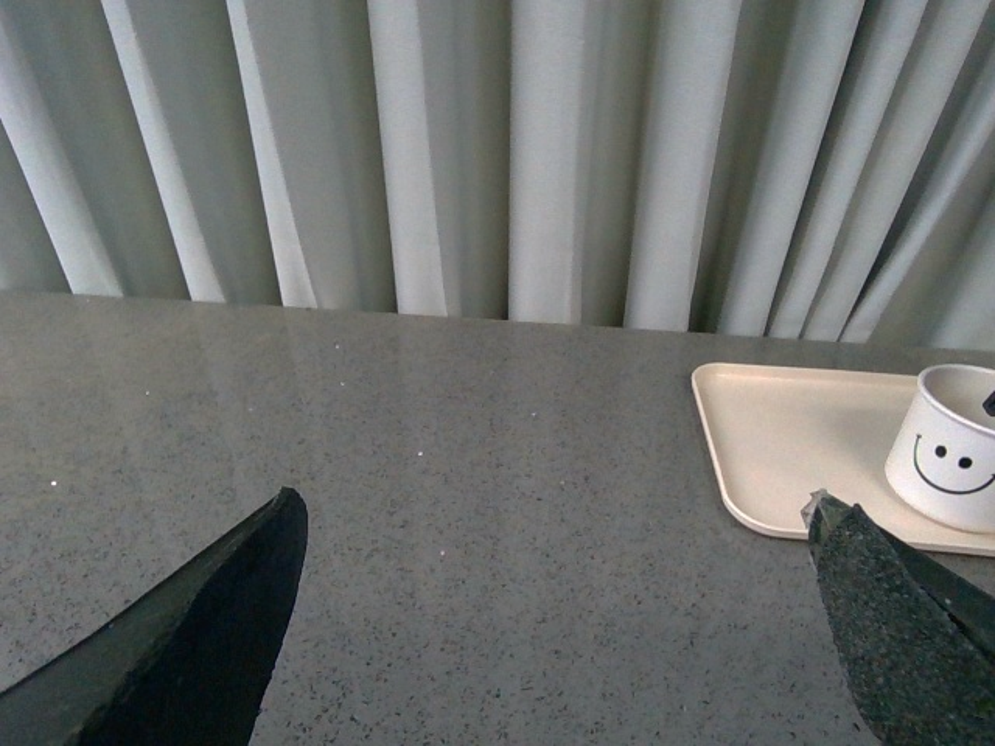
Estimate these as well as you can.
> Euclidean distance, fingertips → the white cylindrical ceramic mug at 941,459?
16.9 inches.
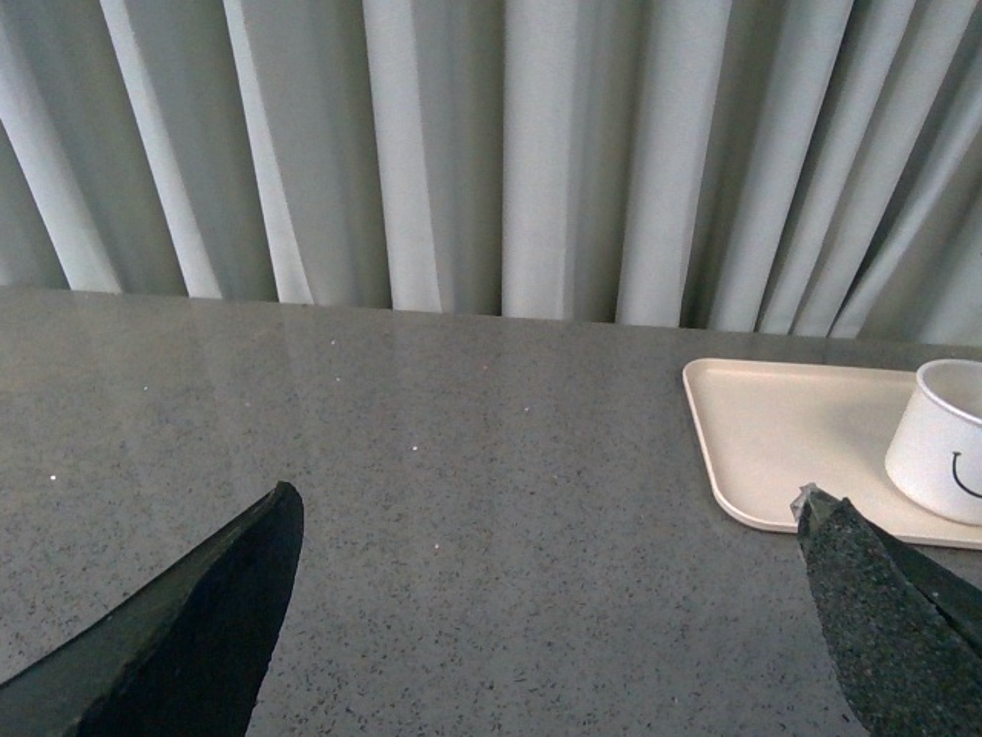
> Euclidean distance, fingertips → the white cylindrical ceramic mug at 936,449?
16.8 inches.
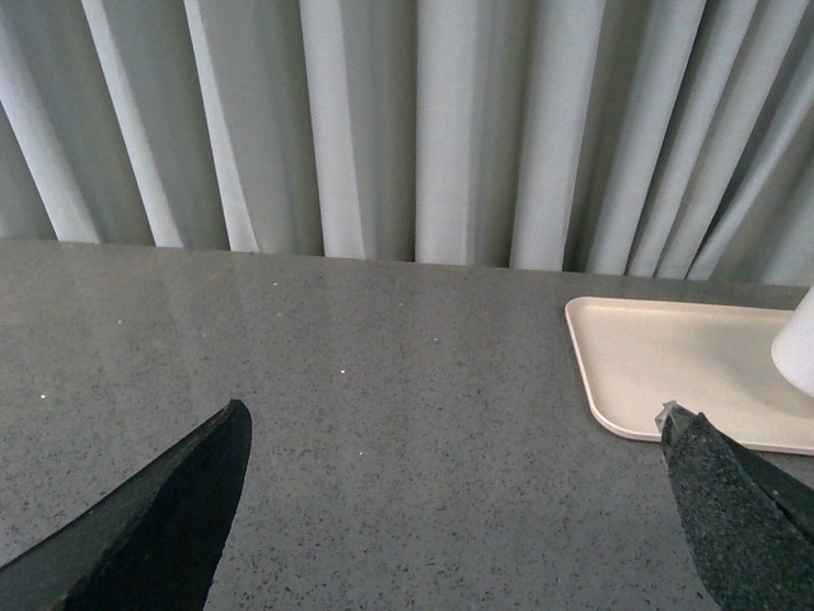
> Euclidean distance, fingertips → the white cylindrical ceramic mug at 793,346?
16.3 inches.
